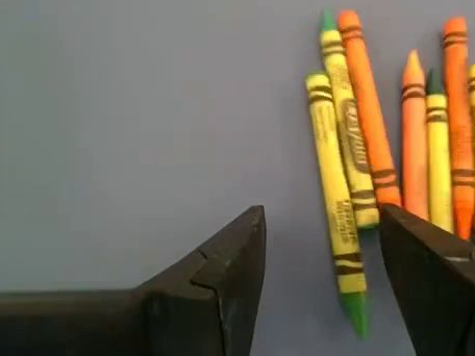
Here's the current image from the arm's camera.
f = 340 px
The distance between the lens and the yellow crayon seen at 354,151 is 11.6 centimetres.
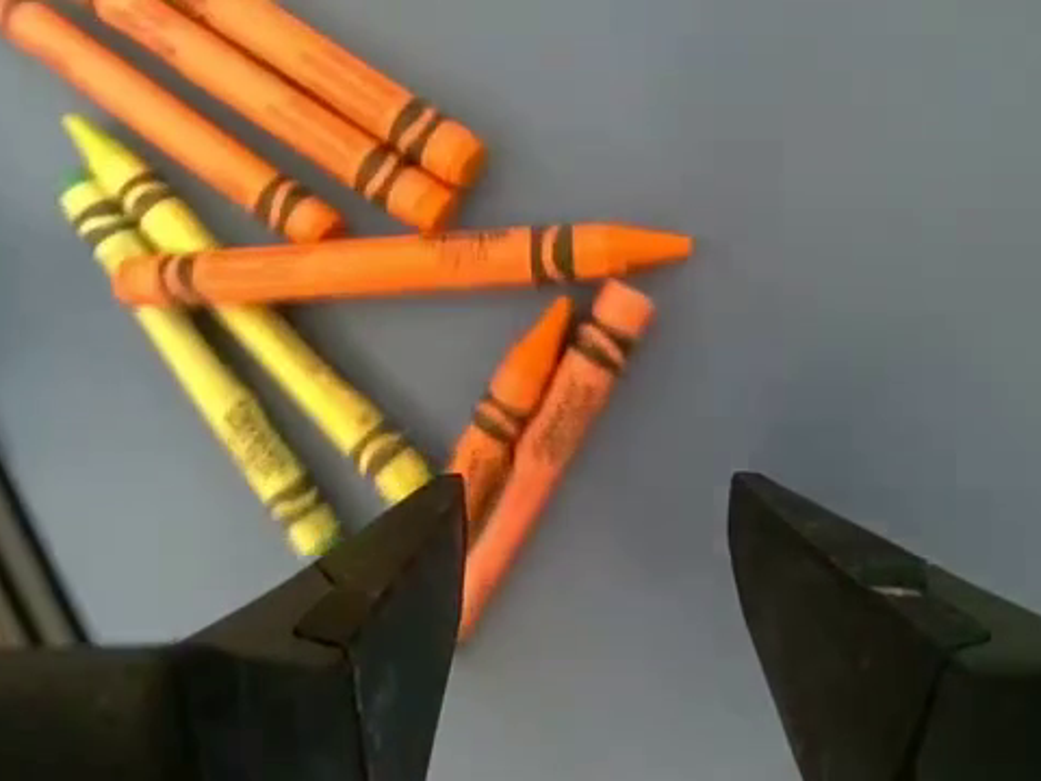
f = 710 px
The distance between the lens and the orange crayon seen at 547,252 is 10.8 centimetres.
